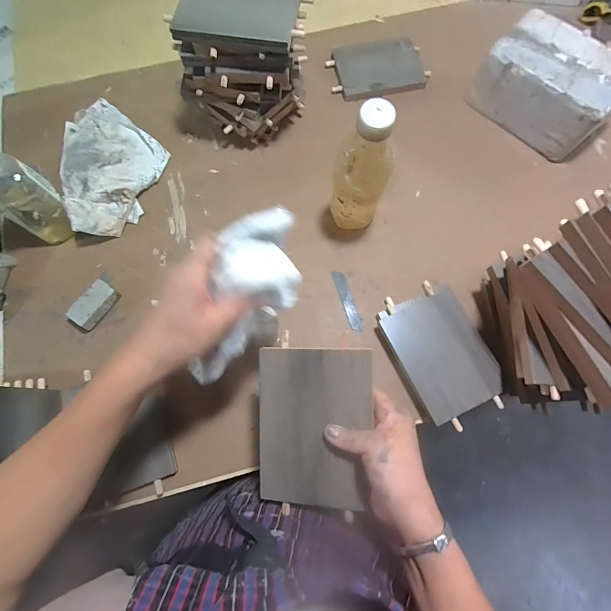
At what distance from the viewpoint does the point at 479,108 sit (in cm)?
60.1

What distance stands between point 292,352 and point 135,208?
394 mm

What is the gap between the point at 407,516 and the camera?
265 mm

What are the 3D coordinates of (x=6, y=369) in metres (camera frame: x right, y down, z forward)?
(-0.430, 0.092, 0.483)

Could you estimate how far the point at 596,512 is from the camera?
3.746 ft

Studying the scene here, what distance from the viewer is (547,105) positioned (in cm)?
52.3

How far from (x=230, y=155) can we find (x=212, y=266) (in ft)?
1.244

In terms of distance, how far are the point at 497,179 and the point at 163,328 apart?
58.0cm

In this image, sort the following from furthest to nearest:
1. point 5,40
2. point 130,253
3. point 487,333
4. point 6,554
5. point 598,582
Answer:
point 598,582, point 5,40, point 130,253, point 487,333, point 6,554

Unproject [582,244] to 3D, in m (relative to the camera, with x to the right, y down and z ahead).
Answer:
(0.250, -0.055, 0.303)

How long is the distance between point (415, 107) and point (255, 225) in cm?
50.3

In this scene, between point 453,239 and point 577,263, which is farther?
point 453,239

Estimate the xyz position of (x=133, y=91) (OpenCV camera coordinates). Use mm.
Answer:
(-324, -404, 634)

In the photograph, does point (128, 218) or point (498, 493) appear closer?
point (128, 218)

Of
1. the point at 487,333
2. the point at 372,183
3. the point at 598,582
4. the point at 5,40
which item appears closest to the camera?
the point at 372,183

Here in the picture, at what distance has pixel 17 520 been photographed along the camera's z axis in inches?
9.63

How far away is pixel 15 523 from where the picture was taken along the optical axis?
24.3cm

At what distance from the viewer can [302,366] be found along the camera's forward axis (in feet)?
1.115

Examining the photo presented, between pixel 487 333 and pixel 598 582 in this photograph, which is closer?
pixel 487 333

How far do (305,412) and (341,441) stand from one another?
0.047 m

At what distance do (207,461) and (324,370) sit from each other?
9.52 inches

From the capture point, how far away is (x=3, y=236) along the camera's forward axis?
54.0cm

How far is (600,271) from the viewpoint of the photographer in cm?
29.8
